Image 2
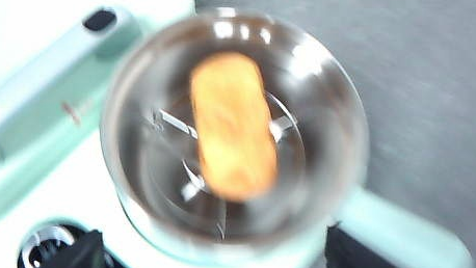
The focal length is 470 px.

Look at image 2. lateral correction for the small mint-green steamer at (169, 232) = Left
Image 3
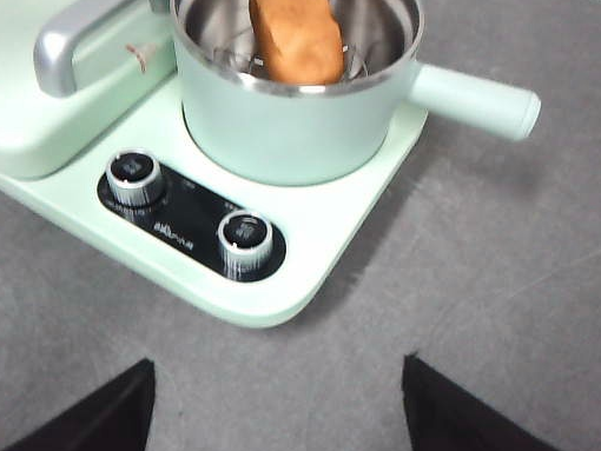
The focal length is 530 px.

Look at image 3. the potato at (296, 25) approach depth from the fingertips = 25 cm
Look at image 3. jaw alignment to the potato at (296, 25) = Right by 1 cm and up by 8 cm
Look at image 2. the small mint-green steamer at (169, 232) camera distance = 24 cm
